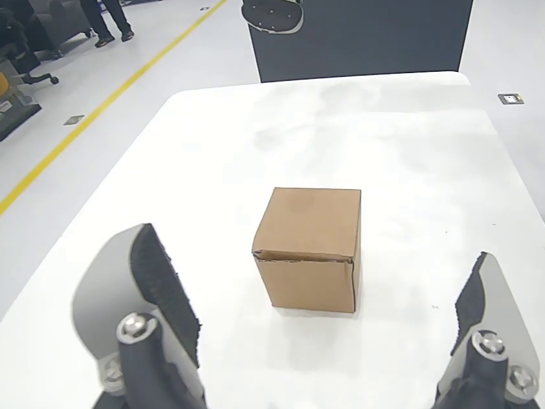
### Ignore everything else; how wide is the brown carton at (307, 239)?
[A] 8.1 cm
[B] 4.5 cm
[A] 8.1 cm

